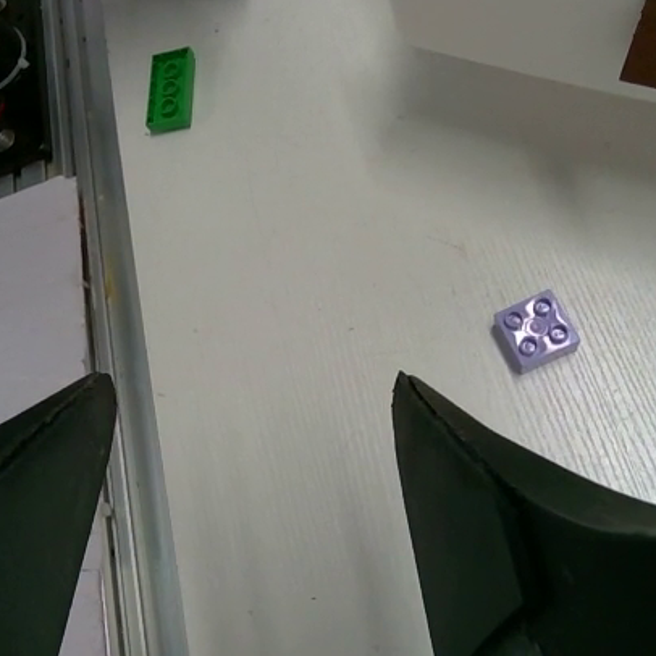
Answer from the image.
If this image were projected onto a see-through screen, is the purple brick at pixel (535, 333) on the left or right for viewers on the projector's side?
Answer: right
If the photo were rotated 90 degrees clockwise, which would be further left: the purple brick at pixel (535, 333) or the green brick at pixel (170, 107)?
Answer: the purple brick
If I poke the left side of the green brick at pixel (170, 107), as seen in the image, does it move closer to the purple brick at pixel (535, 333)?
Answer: yes
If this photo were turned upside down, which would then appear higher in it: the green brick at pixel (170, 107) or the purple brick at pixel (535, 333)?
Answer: the purple brick
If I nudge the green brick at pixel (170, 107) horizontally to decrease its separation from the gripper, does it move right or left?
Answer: right
